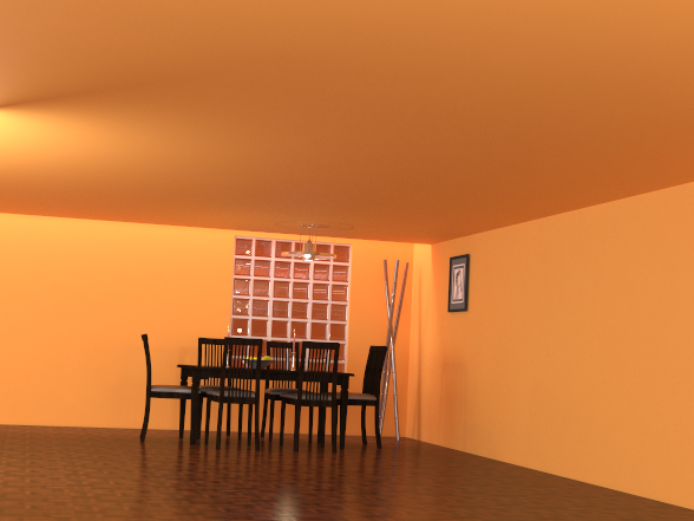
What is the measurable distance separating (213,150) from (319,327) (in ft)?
13.9

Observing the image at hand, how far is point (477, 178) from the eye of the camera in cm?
588

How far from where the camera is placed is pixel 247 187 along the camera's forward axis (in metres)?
6.45

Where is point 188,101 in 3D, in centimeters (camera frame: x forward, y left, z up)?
(428, 65, 65)

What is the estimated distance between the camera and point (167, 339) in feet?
29.3

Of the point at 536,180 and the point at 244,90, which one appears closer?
the point at 244,90

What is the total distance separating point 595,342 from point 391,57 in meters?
3.47

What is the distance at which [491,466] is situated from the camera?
23.7 ft

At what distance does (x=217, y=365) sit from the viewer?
28.0 ft

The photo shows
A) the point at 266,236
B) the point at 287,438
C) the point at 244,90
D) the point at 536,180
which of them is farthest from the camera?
the point at 266,236

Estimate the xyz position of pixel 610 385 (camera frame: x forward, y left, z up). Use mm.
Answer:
(6346, -1562, -747)

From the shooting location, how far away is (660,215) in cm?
600

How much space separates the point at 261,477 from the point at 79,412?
3.37 metres

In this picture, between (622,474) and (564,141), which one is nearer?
(564,141)

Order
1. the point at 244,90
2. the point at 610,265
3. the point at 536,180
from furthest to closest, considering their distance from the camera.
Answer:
the point at 610,265
the point at 536,180
the point at 244,90

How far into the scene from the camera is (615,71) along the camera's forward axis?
369 cm

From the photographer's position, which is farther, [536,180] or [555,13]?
[536,180]

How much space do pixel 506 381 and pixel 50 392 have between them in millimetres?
3775

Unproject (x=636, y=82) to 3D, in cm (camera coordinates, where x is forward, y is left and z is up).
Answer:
(381, -101, 62)

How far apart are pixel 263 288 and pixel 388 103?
5.17 metres

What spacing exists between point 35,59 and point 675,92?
7.61 feet

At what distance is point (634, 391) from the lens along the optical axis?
6.10m

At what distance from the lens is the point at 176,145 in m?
5.23
